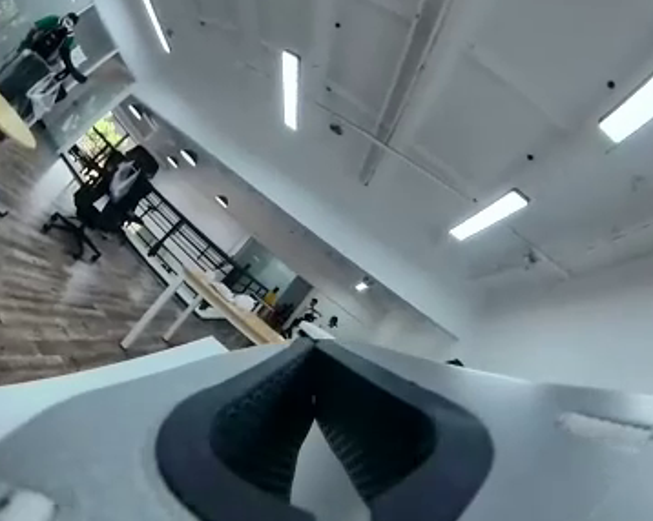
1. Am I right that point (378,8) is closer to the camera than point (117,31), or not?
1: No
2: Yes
2: Yes
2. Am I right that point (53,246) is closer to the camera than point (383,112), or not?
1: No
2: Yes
2: Yes
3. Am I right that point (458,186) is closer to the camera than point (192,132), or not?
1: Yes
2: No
1: Yes
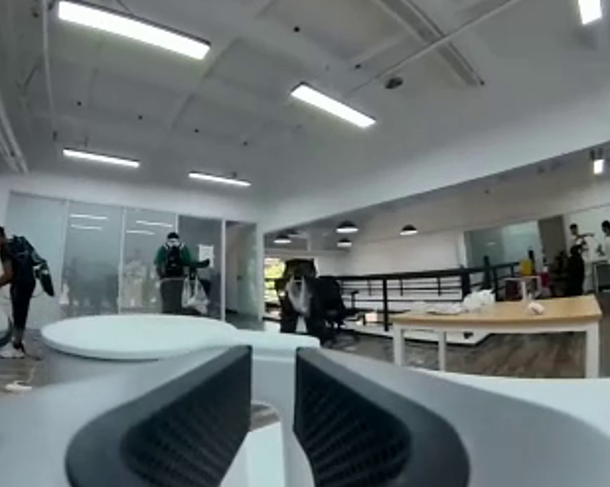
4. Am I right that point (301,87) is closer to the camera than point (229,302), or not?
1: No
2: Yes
2: Yes
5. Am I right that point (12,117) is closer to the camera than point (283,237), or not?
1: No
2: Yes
2: Yes
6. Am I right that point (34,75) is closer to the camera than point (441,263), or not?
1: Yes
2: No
1: Yes
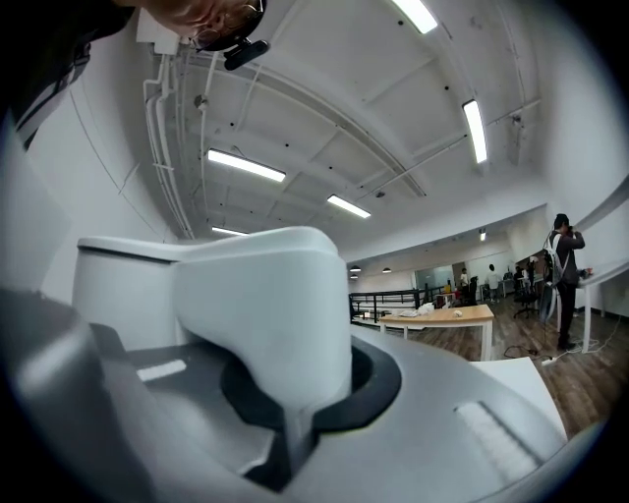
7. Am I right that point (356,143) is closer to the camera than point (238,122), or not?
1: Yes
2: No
2: No
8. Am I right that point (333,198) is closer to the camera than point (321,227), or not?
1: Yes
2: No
1: Yes
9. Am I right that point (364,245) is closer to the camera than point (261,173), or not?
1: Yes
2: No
2: No
